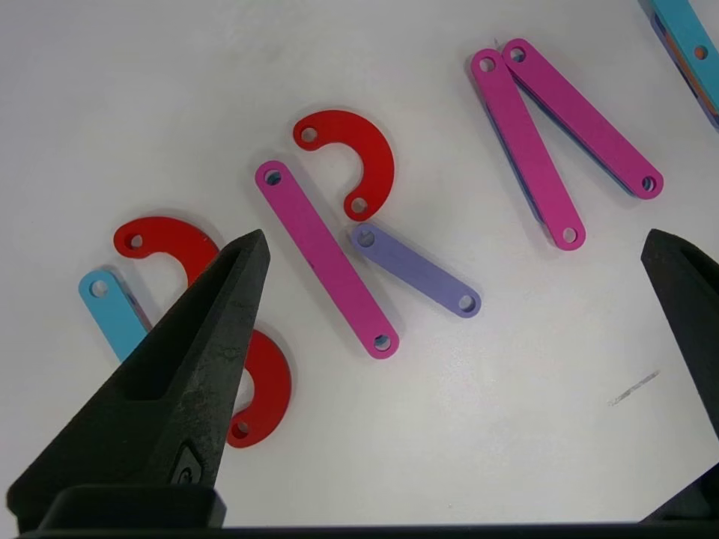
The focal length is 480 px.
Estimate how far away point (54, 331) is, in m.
0.270
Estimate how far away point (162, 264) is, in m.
0.276
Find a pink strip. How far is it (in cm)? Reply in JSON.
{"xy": [285, 197], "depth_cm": 27.4}
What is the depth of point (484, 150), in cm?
29.6
